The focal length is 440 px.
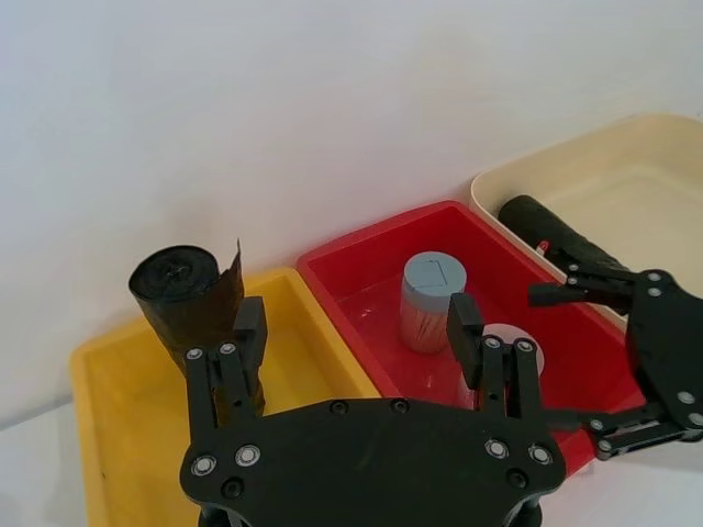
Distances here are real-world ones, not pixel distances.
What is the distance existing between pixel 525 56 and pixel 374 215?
0.659 ft

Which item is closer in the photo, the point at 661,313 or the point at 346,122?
the point at 661,313

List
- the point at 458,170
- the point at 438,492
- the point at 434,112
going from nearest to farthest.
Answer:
the point at 438,492 < the point at 434,112 < the point at 458,170

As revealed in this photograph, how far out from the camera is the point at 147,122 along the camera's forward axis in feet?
0.894

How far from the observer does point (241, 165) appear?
0.322 metres

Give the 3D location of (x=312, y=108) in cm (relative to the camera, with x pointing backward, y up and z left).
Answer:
(-32.2, 12.0, 3.0)

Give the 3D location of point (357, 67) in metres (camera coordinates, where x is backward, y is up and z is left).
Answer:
(-0.320, 0.149, -0.004)

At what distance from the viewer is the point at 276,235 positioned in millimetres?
378

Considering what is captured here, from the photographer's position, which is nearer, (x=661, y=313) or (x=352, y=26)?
(x=661, y=313)

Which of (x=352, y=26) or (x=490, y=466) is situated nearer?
(x=490, y=466)

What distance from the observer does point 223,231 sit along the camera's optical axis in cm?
34.9

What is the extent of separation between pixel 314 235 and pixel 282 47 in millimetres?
163

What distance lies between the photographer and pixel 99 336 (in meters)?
0.329

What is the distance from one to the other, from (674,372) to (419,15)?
0.283 metres

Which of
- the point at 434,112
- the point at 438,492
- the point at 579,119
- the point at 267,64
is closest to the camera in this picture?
the point at 438,492

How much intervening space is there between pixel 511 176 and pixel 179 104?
0.354 m

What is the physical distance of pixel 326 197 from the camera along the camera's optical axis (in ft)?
1.246

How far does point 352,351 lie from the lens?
0.318 meters

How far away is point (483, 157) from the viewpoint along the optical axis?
0.450 m

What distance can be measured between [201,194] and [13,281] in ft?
0.453

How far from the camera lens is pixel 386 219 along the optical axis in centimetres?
42.8

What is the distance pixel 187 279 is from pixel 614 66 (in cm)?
49.4

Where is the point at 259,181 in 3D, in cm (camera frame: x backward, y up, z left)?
(-33.8, 6.8, 7.2)
